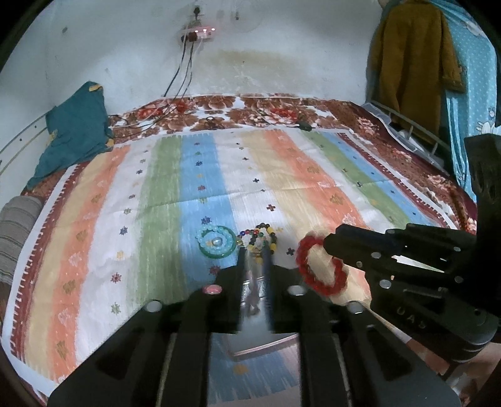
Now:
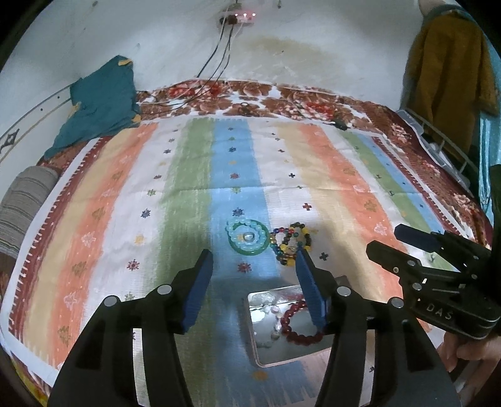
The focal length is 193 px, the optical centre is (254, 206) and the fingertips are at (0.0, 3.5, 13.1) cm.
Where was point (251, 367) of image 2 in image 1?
[231, 362]
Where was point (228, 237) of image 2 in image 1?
[198, 244]
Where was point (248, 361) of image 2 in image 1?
[227, 357]
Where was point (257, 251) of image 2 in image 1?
[226, 254]
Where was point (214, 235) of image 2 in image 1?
[185, 244]
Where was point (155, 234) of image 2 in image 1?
[134, 249]
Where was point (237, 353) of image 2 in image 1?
[216, 350]
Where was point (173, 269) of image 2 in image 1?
[152, 278]
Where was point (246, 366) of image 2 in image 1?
[226, 362]
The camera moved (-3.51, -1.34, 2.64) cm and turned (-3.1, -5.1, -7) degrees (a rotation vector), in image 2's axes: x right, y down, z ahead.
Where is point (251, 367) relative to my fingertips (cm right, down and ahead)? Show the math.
In image 1: (231, 362)
Lens distortion: too large to triangulate
Depth by eye ≈ 18.5 cm
Right of the camera ≈ -0.3 cm
Down from the camera ≈ 20.7 cm
From the fingertips = (right, down, depth) - fingertips = (-0.3, 20.7, 18.5) - (0.0, 3.5, 13.1) = (-0.3, 17.2, 5.4) cm
Would closing now pinch that exact spot? no
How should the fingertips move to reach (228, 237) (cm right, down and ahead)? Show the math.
In image 1: (198, 244)
Lens distortion: too large to triangulate
Depth by eye ≈ 33.3 cm
Right of the camera = (x - centre x) × depth / focal length = (228 - 254) × 33.3 / 193 = -4.5 cm
Down from the camera = (y - centre y) × depth / focal length = (237 - 206) × 33.3 / 193 = 5.3 cm
From the fingertips = (right, down, depth) - fingertips = (-4.5, 5.3, 33.3) - (0.0, 3.5, 13.1) = (-4.5, 1.8, 20.2) cm
Would closing now pinch that exact spot? no
